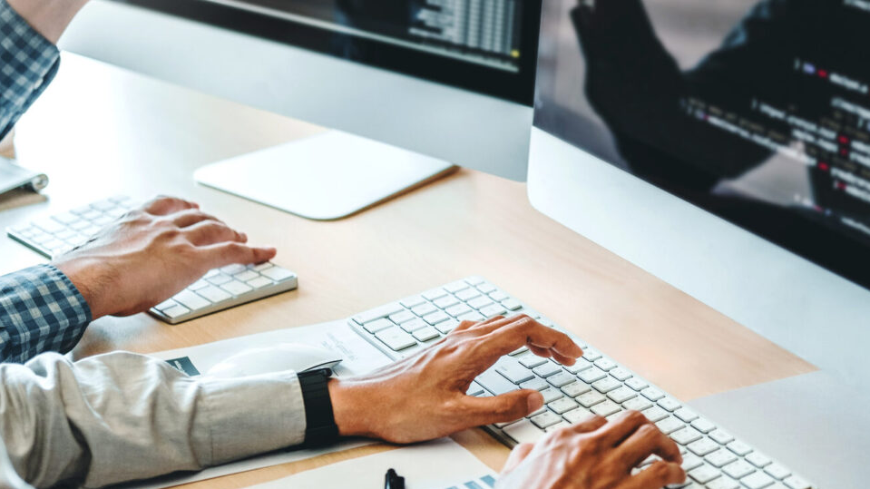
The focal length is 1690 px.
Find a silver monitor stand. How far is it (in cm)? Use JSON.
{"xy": [324, 174], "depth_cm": 124.4}
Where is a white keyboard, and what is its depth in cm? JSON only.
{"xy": [605, 392], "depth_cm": 91.1}
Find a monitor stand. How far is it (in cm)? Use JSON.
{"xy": [846, 444], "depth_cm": 89.3}
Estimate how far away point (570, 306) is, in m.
1.044
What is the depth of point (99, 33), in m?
1.286
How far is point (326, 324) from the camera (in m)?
1.002
